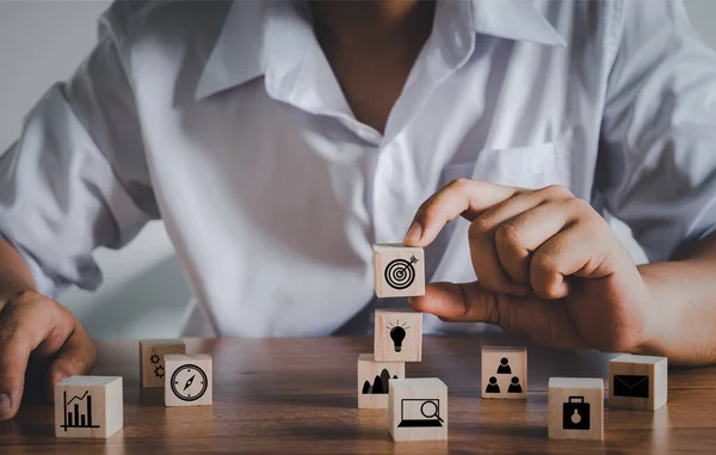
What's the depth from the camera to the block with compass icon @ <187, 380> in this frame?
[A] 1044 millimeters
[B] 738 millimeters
B
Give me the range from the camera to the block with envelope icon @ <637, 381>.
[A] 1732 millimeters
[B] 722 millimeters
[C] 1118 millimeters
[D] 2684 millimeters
B
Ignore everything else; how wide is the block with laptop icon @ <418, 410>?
33 millimeters.
